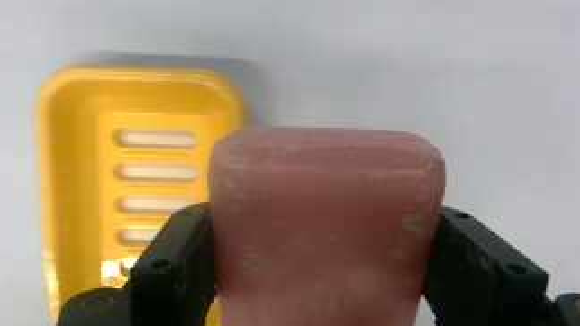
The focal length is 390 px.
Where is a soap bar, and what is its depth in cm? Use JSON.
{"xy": [328, 193], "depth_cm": 7.5}
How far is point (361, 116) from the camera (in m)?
0.213
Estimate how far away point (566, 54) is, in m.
0.212
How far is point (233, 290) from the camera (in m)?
0.087
